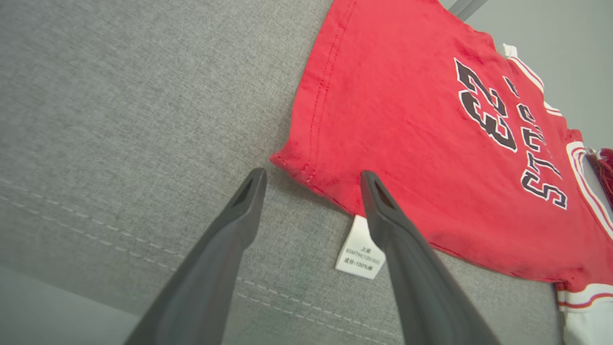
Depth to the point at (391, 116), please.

162 millimeters

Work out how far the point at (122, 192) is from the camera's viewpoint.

93 millimeters

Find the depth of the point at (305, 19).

161 millimeters

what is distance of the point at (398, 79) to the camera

181 millimeters

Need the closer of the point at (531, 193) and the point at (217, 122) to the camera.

the point at (217, 122)

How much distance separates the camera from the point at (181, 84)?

111 millimeters

